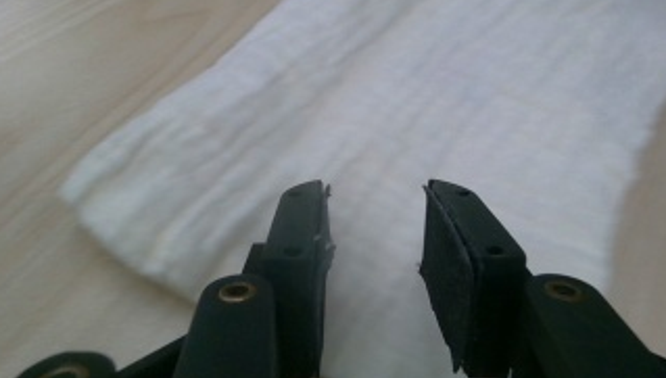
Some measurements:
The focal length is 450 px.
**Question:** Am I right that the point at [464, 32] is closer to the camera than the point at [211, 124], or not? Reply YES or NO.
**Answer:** NO

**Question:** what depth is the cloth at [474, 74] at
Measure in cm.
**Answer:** approximately 19 centimeters

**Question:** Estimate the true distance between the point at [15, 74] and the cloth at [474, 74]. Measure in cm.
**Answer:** approximately 17 centimeters

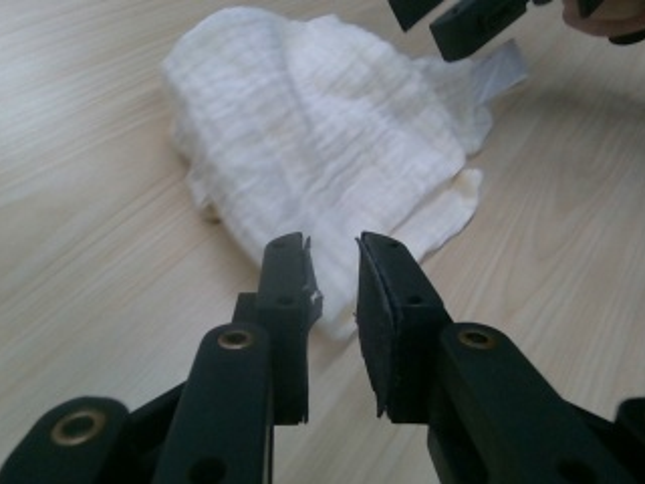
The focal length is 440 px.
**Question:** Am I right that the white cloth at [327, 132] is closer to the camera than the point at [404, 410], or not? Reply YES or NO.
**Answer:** NO

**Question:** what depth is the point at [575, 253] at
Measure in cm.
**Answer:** approximately 23 centimeters

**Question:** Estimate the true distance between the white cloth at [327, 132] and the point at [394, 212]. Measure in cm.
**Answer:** approximately 5 centimeters

